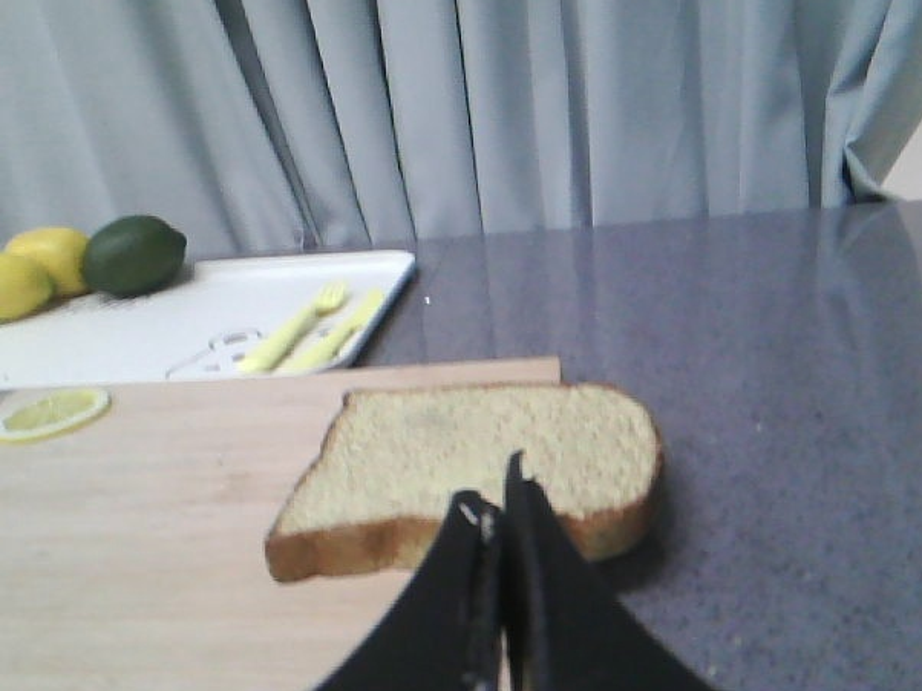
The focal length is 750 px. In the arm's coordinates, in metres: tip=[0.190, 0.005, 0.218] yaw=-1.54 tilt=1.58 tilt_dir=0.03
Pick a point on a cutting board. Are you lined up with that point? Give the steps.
Cutting board: at (144, 612)
Going straight down, the gripper lands: below the image
Error right in the image ≈ -0.133 m
Error up in the image ≈ 0.111 m
Image right, in the arm's axes = (cos(yaw), sin(yaw)) = (cos(-1.54), sin(-1.54)) = (0.031, -1.000)
Image up, in the arm's axes = (-sin(yaw), cos(yaw)) = (1.000, 0.031)
Move = error right · image right + error up · image up = -0.133 · (0.031, -1.000) + 0.111 · (1.000, 0.031) = (0.107, 0.136) m
Goal = tip + move = (0.190, 0.005) + (0.107, 0.136) = (0.297, 0.141) m
Length of the move = √(0.107² + 0.136²) = 0.173 m
Lined up (within 0.02 m)? 0.173 ≥ 0.02, so no
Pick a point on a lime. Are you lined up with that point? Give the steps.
Lime: at (55, 412)
Going straight down, the gripper lands: below the image
Error right in the image ≈ -0.251 m
Error up in the image ≈ 0.272 m
Image right, in the arm's axes = (cos(yaw), sin(yaw)) = (cos(-1.54), sin(-1.54)) = (0.031, -1.000)
Image up, in the arm's axes = (-sin(yaw), cos(yaw)) = (1.000, 0.031)
Move = error right · image right + error up · image up = -0.251 · (0.031, -1.000) + 0.272 · (1.000, 0.031) = (0.264, 0.259) m
Goal = tip + move = (0.190, 0.005) + (0.264, 0.259) = (0.454, 0.264) m
Length of the move = √(0.264² + 0.259²) = 0.370 m
Lined up (within 0.02 m)? 0.370 ≥ 0.02, so no
